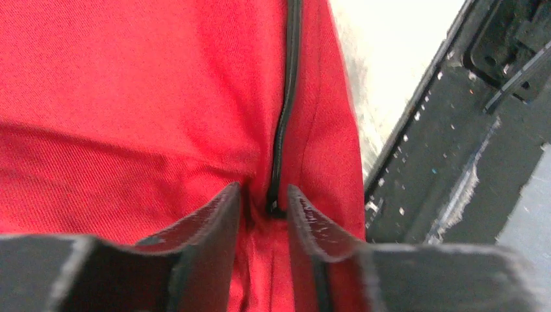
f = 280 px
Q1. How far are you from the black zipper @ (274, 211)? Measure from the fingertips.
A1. The black zipper @ (274, 211) is 1.2 in away.

